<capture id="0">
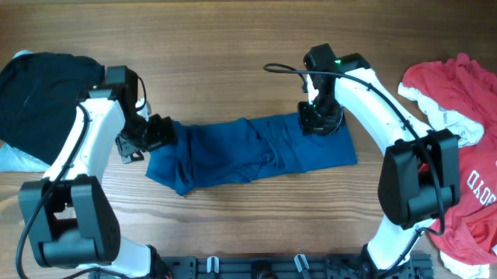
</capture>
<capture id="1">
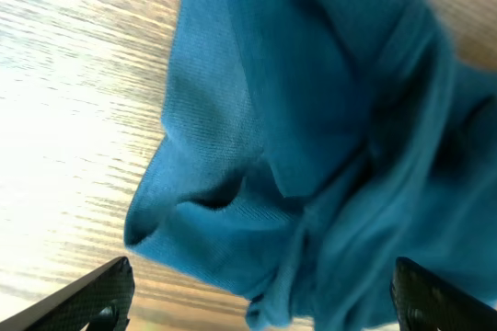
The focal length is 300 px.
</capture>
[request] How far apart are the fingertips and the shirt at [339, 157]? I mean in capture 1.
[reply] Approximately 7.9 cm.
